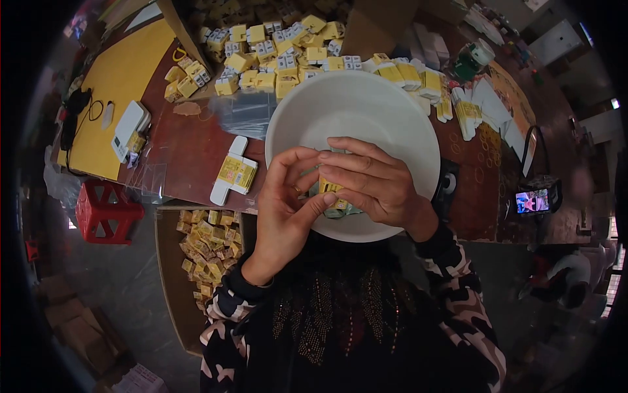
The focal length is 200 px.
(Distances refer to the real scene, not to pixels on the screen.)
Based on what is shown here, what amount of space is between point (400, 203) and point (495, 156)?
22.28 inches

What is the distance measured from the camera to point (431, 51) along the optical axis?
40.7cm

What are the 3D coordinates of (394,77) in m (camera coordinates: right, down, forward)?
(0.160, -0.269, 0.380)

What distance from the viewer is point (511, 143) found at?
17.72 inches

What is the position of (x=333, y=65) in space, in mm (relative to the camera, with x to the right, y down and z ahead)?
(18, -269, 352)

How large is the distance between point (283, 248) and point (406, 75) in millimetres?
451

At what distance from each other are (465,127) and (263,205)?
1.829 feet

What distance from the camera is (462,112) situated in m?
0.433

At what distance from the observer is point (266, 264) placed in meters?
0.217

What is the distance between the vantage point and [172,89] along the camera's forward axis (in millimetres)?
372

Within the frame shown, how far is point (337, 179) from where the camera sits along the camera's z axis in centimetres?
21.4

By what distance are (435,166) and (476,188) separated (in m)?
0.265

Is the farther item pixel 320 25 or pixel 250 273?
pixel 320 25

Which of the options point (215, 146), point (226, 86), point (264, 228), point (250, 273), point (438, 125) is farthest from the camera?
point (438, 125)

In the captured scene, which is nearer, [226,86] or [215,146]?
[226,86]

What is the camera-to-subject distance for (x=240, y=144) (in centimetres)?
39.8

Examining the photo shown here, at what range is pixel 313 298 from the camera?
0.811 feet

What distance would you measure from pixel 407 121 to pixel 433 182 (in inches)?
5.40

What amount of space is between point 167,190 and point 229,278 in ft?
1.038

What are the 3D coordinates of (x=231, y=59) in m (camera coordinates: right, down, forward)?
(-0.205, -0.302, 0.333)

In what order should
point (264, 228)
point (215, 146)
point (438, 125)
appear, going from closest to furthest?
point (264, 228)
point (215, 146)
point (438, 125)

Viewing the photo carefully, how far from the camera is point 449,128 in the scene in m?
0.467
